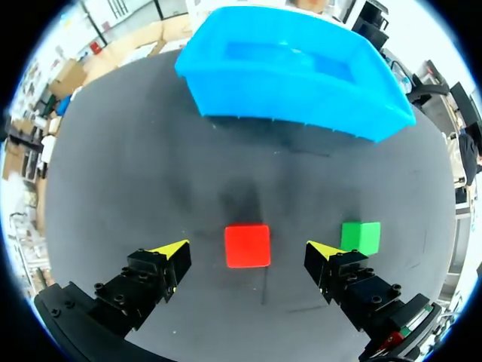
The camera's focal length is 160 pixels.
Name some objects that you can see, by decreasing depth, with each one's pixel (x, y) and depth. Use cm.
green cube: [364, 237]; 10.5 cm
red cube: [246, 245]; 10.1 cm

